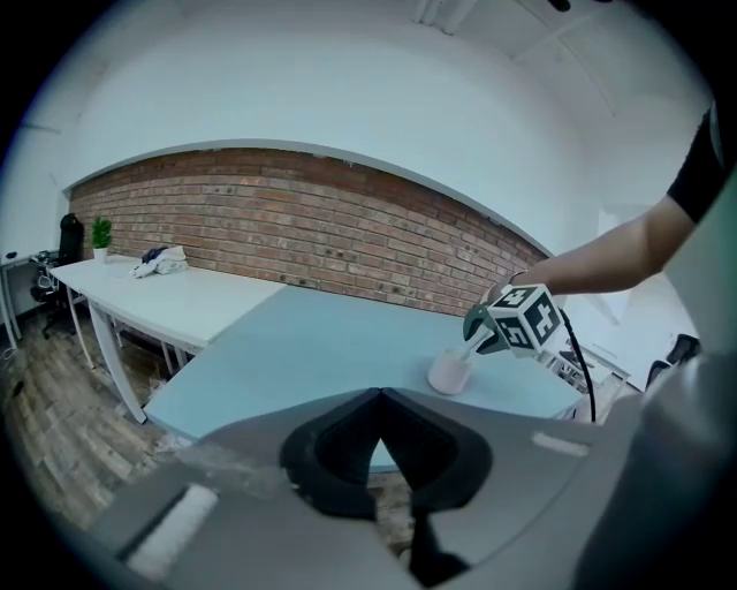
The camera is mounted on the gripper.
### What's the length of the vector from point [500, 363] to point [351, 149]? Use mm. Roughly is fine.
Around 1001 mm, point to point.

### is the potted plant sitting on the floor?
no, it's sitting on the white table.

### Please tell me the depth of point [320, 180] as seen from the camera. Use mm. Roughly is fine.
I'd estimate 706 mm.

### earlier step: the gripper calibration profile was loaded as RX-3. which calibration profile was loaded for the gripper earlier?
the calibration profile loaded was RX-3.

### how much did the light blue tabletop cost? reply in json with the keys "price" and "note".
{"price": null, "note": "can't tell the price from a photo"}

### Which of point [351, 149] and the brick wall at [323, 229] is the camera farther from?
The brick wall at [323, 229] is deeper.

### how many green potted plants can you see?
there's one green potted plant.

